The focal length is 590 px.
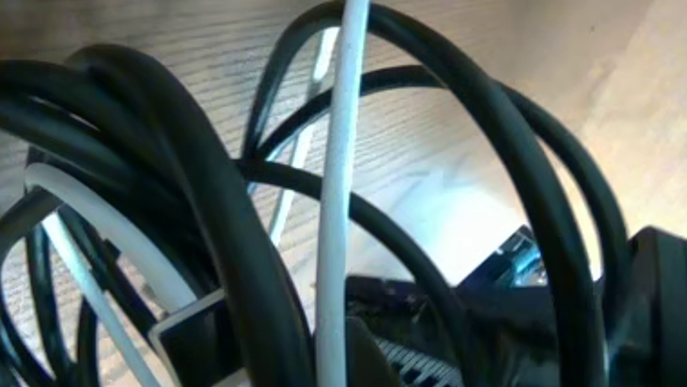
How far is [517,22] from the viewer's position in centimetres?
37.1

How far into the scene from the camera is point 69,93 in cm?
8.3

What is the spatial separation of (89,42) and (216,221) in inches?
3.52

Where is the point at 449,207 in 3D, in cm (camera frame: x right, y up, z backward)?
(8.5, -1.0, -48.8)

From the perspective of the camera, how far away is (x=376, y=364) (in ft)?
0.252

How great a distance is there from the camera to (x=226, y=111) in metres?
0.187

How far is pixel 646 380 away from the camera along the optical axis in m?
0.143

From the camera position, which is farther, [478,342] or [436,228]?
[436,228]

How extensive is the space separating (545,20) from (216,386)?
1.333ft

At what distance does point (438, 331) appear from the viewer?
0.153 m

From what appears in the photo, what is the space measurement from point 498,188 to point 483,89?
1.762 ft

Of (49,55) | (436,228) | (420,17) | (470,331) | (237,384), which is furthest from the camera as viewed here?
(436,228)

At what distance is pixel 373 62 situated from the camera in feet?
0.798

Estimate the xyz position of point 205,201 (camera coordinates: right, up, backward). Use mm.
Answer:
(-15, -1, -65)

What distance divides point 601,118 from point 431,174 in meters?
0.529

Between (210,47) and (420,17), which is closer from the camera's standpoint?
(210,47)

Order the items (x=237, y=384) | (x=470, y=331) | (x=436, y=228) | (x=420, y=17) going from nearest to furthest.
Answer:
1. (x=237, y=384)
2. (x=470, y=331)
3. (x=420, y=17)
4. (x=436, y=228)

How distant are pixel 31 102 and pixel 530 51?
1.311ft

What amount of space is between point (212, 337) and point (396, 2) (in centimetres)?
18.8

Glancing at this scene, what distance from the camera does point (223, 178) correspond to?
66 mm

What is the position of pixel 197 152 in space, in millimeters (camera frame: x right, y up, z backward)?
(-17, 5, -67)

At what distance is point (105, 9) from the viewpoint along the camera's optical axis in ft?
0.424

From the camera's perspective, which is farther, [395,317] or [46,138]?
[395,317]
